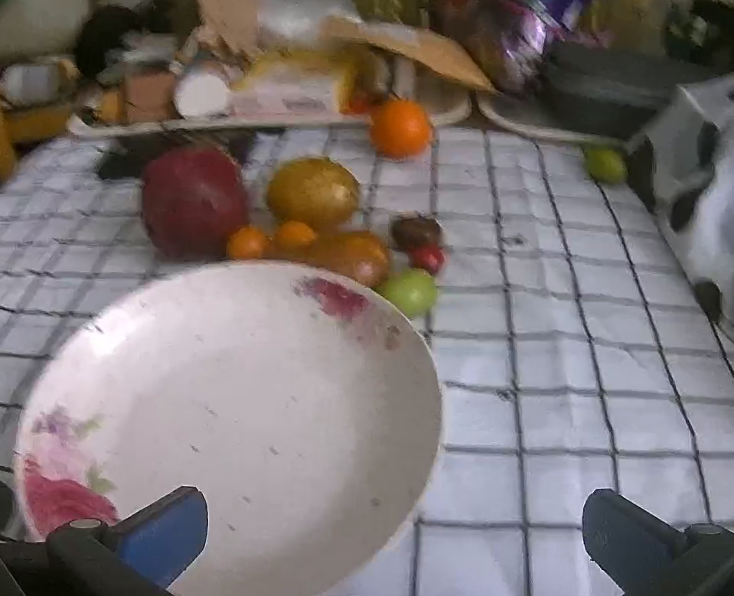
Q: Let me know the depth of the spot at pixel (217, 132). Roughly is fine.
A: 20 inches
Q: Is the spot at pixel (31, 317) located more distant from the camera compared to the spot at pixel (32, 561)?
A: yes
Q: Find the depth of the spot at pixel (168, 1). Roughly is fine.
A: 32 inches
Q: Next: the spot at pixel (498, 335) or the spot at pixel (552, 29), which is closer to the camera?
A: the spot at pixel (498, 335)
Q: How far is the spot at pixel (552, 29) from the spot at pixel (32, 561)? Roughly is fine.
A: 23 inches
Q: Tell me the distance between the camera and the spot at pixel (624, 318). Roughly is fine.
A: 13 inches
